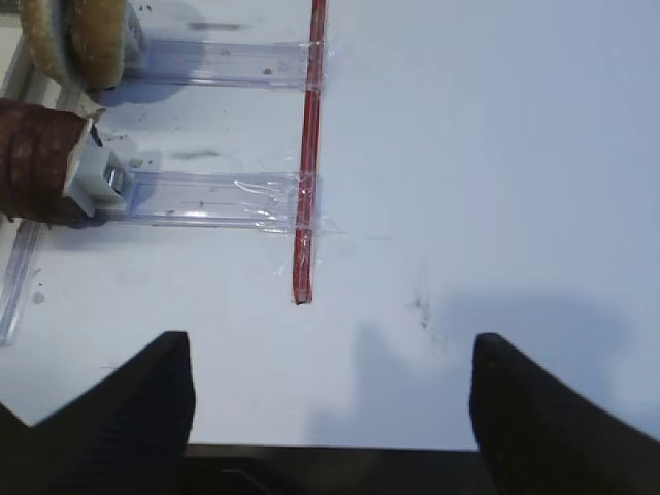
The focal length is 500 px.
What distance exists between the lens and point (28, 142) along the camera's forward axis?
263 millimetres

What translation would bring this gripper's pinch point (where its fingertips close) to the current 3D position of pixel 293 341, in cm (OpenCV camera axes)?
(-2.2, 2.9, 16.5)

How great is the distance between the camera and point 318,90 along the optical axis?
354mm

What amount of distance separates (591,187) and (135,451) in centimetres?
31.6

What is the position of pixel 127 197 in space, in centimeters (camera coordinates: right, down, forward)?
(-12.7, -2.1, 31.4)

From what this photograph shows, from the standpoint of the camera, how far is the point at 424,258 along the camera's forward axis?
11.98 inches

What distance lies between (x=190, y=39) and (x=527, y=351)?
0.310 metres

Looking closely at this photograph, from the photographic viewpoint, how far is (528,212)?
12.49 inches

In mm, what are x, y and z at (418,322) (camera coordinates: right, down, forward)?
(49, 52, 289)

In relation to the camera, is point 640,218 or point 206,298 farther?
point 640,218

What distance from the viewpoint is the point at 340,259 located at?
0.996 feet

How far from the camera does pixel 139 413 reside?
3.57 inches

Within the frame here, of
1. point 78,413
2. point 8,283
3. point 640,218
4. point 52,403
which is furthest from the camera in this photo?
point 640,218

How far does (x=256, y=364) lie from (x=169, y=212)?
0.359 feet

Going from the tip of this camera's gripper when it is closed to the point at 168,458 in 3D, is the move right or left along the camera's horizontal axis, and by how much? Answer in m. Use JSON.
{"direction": "left", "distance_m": 0.033}

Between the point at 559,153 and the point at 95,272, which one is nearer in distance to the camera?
the point at 95,272

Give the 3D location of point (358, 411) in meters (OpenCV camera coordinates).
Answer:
(0.014, 0.096, 0.270)

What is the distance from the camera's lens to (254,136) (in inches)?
13.30

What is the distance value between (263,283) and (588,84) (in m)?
0.266

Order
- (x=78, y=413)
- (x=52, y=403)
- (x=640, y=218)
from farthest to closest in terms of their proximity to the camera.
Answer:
(x=640, y=218)
(x=52, y=403)
(x=78, y=413)

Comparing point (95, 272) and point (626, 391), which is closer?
point (626, 391)

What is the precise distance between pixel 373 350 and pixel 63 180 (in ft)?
0.624

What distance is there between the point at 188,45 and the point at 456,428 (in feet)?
1.017

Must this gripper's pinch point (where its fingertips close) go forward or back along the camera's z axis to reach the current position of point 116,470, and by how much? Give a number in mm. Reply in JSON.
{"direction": "back", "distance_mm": 37}

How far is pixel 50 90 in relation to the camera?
0.350 metres

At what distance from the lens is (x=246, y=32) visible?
37.4 cm

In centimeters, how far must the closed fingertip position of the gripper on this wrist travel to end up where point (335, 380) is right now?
16.4
